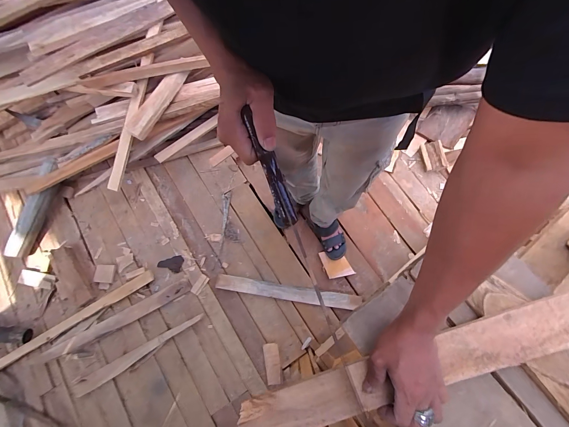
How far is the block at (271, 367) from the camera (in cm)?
107.6
